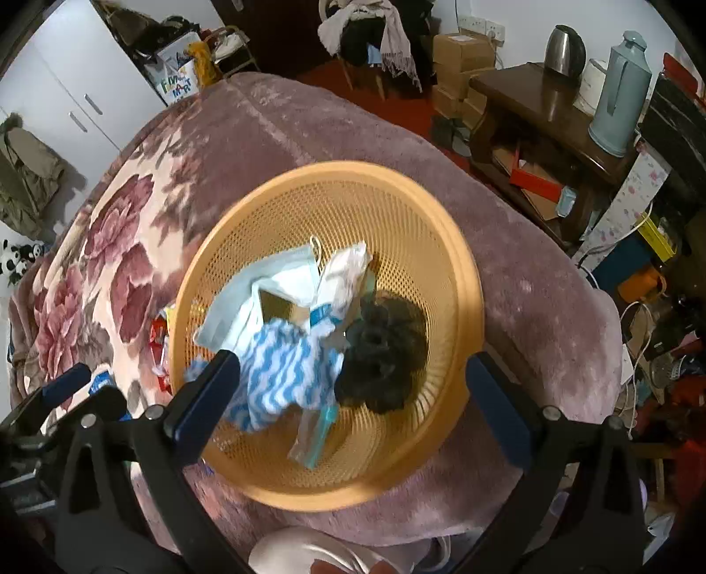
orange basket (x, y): <446, 247>
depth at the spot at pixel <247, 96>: 61 cm
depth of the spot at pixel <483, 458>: 19 cm
